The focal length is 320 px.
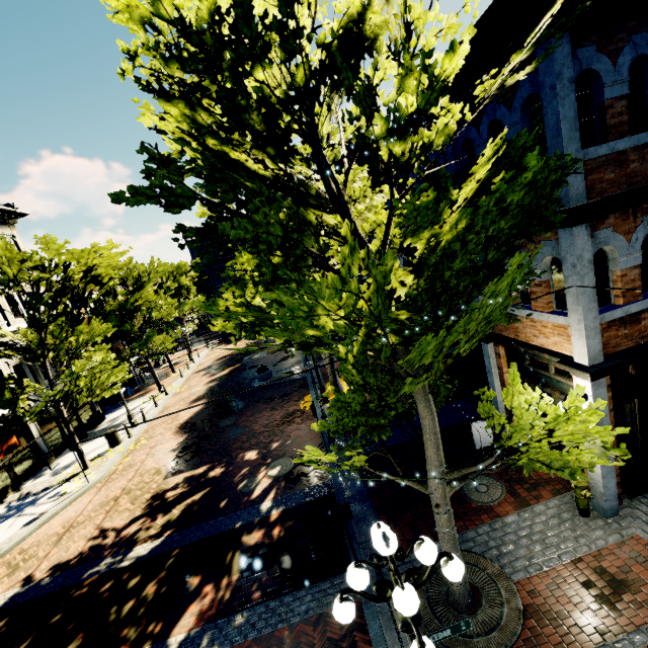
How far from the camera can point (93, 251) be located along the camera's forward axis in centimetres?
1368

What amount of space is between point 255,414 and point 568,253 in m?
14.5

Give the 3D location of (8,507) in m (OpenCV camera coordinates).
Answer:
(-13.60, 7.92, 13.97)

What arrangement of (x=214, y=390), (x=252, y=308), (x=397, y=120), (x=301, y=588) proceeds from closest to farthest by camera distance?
(x=397, y=120)
(x=252, y=308)
(x=301, y=588)
(x=214, y=390)

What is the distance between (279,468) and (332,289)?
10.7 m

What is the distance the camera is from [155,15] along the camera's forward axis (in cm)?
331

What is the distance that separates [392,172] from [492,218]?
4.20 feet

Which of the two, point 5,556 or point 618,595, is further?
point 5,556

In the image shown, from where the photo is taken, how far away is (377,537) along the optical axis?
133 inches

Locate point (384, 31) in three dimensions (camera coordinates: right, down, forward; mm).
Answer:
(671, -3252, 3607)

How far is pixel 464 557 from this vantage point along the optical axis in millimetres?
6602

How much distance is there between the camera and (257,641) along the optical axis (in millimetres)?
6293

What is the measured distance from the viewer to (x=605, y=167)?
5.40 metres

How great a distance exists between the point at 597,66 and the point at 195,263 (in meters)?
47.4

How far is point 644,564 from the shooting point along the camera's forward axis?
567 centimetres

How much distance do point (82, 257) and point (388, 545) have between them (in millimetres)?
15782

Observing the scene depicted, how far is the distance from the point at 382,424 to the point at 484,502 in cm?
428

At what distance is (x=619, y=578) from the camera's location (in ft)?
18.3

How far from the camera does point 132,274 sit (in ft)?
78.2

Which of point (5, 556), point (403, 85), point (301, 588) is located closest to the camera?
point (403, 85)

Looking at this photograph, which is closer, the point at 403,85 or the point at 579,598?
the point at 403,85

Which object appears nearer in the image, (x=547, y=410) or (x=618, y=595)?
(x=547, y=410)

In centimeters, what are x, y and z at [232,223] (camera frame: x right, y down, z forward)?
(-98, -108, 348)
